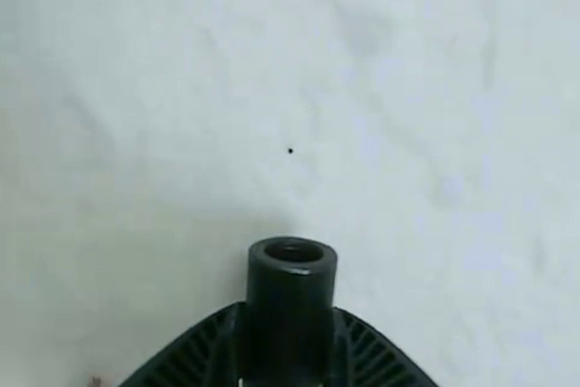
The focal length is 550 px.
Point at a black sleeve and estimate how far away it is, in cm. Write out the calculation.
Location: (289, 312)
Edges: (243, 322), (334, 332)
Span in the image = √((334 − 243)² + (332 − 322)²) = 92 px
Physical span ≈ 2.0 cm
Depth = focal length × physical span ÷ span in the image = 550 × 2.0 ÷ 92 = 12.0 cm
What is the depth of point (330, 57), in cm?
11.4
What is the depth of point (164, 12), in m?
0.111
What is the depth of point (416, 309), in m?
0.133
